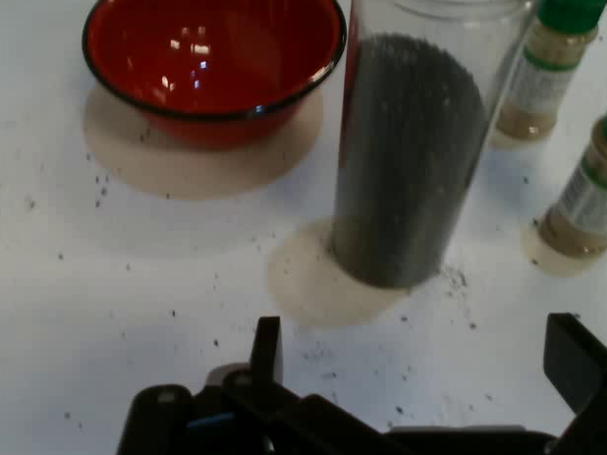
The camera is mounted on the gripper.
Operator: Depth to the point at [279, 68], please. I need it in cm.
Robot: Close to 40.4cm.
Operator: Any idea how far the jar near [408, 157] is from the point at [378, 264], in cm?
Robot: Best guess: 8.1cm.
